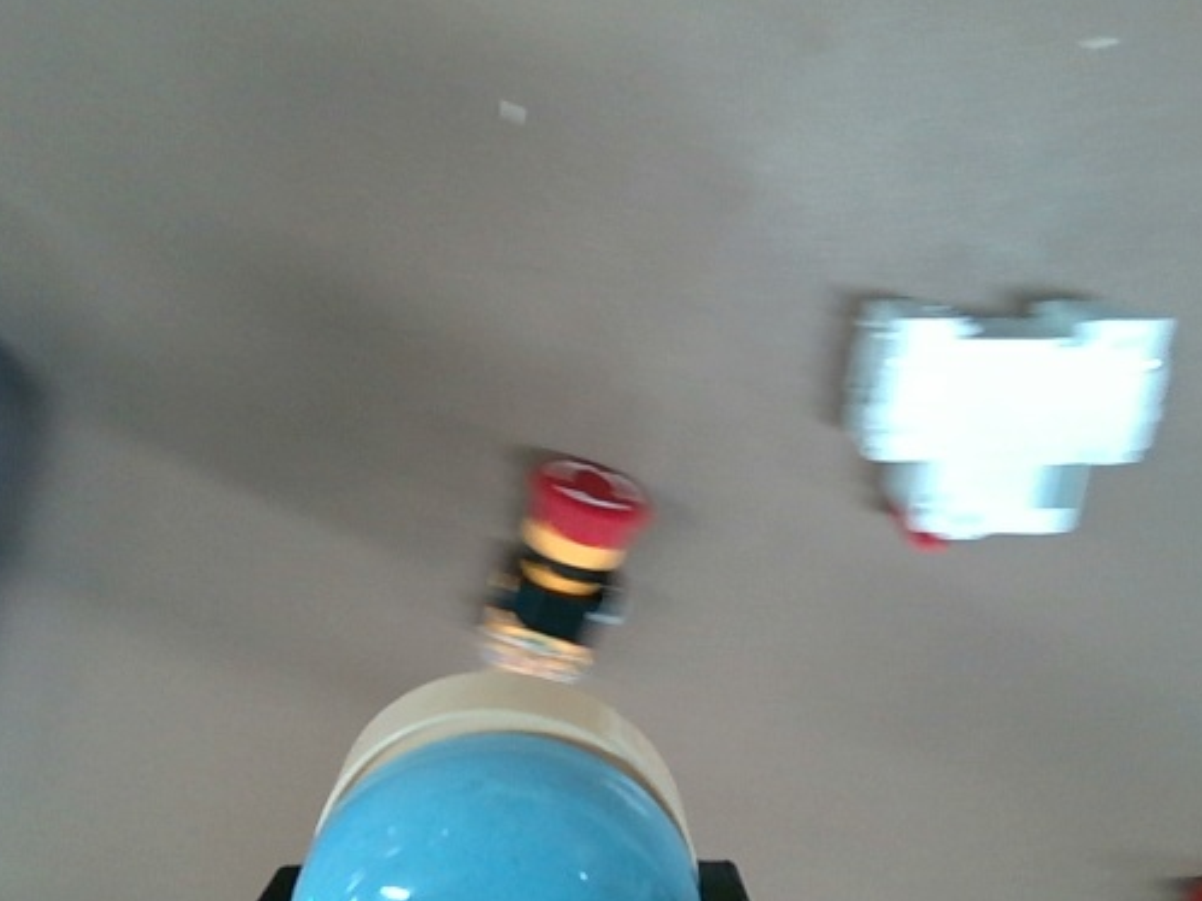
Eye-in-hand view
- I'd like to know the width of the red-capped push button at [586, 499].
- 39 millimetres
